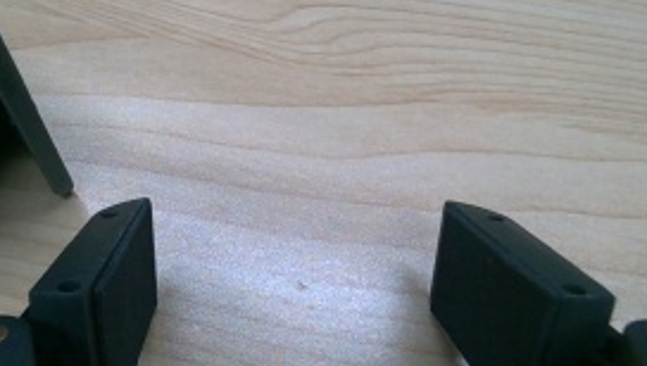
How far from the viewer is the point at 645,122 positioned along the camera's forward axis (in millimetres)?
141

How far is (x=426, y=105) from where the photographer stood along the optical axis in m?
0.136

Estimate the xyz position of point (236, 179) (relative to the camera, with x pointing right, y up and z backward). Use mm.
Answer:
(-20, 1, -117)

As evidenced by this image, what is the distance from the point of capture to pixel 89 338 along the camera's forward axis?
0.058 m

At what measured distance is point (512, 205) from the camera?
0.401ft

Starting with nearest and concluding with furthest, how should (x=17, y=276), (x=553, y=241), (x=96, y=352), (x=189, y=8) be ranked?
1. (x=96, y=352)
2. (x=17, y=276)
3. (x=553, y=241)
4. (x=189, y=8)

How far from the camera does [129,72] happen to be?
0.429 ft

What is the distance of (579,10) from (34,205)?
0.157 m

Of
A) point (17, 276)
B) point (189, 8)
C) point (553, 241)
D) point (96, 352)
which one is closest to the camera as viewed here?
point (96, 352)

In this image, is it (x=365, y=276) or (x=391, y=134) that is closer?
(x=365, y=276)

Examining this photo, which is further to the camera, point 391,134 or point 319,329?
point 391,134

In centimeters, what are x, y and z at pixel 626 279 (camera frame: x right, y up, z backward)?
(6.3, -2.0, -11.6)

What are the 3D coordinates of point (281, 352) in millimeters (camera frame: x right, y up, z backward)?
(-8, -33, -97)

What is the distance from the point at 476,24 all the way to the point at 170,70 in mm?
86

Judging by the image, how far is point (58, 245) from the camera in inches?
4.01

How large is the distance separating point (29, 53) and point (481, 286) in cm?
12.4

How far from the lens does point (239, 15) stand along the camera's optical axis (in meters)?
0.147

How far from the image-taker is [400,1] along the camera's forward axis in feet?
0.518

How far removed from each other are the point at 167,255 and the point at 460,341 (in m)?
0.059

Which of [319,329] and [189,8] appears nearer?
[319,329]

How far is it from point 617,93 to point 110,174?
0.129m

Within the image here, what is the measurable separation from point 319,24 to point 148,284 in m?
0.093

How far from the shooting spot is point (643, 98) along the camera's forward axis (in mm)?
146
